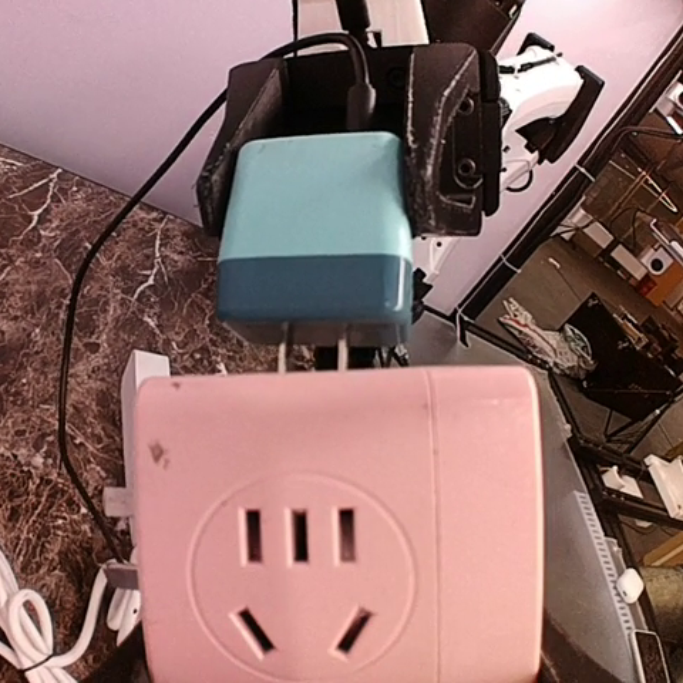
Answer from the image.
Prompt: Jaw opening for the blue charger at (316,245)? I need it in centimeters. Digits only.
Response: 4.0

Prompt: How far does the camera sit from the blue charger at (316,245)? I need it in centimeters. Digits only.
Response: 9.6

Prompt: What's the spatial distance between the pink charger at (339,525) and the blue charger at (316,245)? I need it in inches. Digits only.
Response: 2.2

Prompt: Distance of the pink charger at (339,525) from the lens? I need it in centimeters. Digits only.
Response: 6.2

